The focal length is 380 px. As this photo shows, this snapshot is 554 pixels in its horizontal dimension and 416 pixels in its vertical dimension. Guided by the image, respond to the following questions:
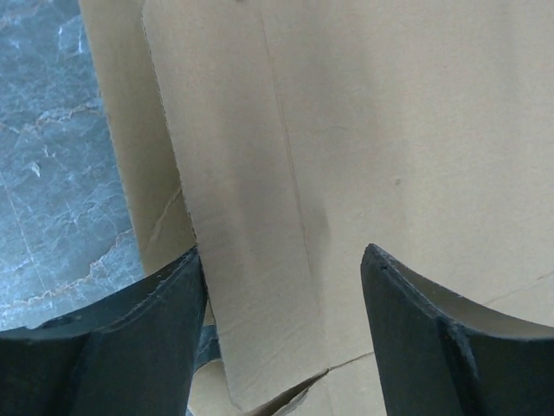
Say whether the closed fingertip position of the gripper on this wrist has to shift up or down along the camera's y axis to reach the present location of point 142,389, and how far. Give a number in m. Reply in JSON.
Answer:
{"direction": "down", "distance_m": 0.022}

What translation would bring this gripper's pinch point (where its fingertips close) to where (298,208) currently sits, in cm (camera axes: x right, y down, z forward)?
(0.6, -1.7, 1.8)

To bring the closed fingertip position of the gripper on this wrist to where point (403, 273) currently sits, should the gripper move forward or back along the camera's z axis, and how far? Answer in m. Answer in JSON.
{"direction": "back", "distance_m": 0.042}

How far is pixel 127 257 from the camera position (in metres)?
0.15

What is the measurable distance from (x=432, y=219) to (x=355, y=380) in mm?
91

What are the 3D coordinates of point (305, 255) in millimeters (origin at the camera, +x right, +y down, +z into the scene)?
(13, 21, 170)

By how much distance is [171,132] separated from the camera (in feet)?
0.46

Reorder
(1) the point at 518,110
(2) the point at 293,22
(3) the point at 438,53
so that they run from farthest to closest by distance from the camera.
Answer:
(1) the point at 518,110, (3) the point at 438,53, (2) the point at 293,22

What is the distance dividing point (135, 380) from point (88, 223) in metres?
0.09

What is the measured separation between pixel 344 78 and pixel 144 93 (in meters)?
0.09

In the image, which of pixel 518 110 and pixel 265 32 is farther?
pixel 518 110

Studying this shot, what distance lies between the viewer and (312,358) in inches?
6.92

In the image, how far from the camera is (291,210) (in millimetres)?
166

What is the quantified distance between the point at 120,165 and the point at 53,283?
52 millimetres

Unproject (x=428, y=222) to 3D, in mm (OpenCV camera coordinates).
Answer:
(80, 8, 194)

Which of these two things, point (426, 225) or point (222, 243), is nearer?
point (222, 243)

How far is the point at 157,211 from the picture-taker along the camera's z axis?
0.486 ft

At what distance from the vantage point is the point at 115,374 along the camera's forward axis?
7.0cm

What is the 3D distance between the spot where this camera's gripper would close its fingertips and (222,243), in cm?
2.5

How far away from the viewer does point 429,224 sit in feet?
0.64

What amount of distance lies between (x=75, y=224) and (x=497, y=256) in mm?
220

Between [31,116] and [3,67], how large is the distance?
1.8 centimetres

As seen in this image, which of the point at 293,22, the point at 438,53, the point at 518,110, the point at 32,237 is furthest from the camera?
the point at 518,110

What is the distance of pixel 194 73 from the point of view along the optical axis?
0.466ft

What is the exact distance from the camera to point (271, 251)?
16.1cm

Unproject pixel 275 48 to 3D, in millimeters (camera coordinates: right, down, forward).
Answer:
(0, -67, 158)

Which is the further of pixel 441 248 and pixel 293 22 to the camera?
pixel 441 248
